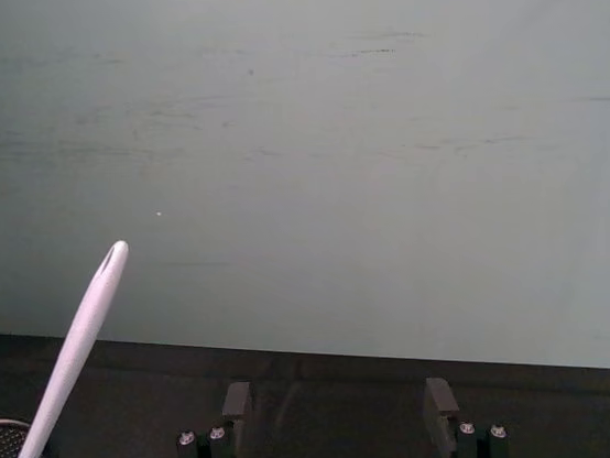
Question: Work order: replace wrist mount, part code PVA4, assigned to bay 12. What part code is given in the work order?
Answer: The part code is PVA4.

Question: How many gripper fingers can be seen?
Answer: Two

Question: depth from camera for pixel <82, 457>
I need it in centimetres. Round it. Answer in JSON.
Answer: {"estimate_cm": 31}

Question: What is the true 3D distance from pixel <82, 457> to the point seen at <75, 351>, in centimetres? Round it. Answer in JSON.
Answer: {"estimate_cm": 19}

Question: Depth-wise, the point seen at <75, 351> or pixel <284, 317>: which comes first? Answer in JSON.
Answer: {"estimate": "point seen at <75, 351>"}

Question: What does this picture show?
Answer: A pale, scuffed flat surface above a dark area, with a slim whitish-pink handle at the lower left and two dark gripper fingers at the bottom edge.

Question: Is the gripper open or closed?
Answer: The gripper is open.

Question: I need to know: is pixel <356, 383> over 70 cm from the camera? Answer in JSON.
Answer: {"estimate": false}

